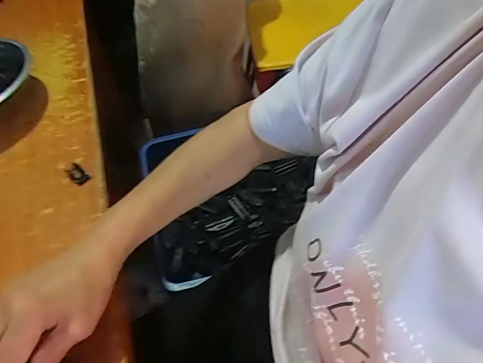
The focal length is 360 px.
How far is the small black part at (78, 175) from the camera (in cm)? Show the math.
Endpoints: (70, 163), (88, 181)
Physical size: about 3.2 cm
Size in pixels = sqrt((88 - 70)^2 + (181 - 163)^2) = 25 px
Depth = focal length * physical size / size in pixels = 360 * 3.2 / 25 = 46.1 cm
